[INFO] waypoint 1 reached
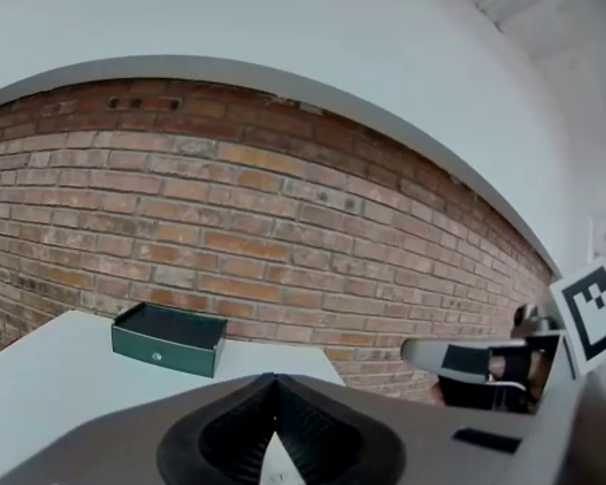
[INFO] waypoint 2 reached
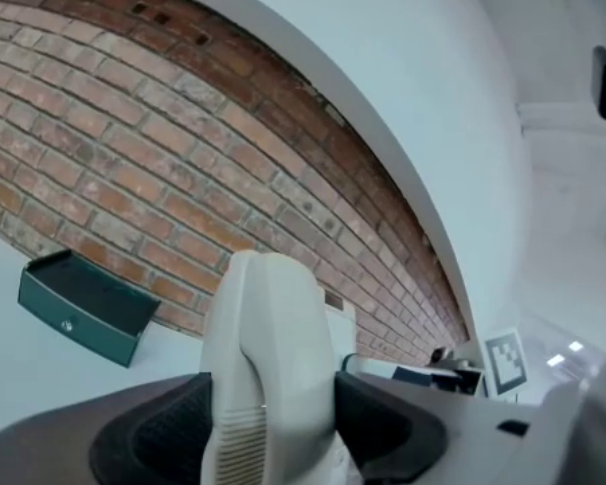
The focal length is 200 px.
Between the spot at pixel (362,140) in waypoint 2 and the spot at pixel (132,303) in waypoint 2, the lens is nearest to the spot at pixel (132,303) in waypoint 2.
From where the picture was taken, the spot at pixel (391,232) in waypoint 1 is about 655 mm away.
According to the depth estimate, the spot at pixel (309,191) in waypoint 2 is 535 mm from the camera.
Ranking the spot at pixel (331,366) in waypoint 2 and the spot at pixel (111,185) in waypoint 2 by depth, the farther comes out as the spot at pixel (111,185) in waypoint 2.
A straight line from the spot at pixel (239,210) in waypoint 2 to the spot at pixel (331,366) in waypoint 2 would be 429 mm long.
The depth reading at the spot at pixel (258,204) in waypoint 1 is 528 mm.
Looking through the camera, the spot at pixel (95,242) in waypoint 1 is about 398 mm away.
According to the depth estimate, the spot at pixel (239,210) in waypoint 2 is 459 mm from the camera.
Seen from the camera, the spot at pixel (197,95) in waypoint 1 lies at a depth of 465 mm.
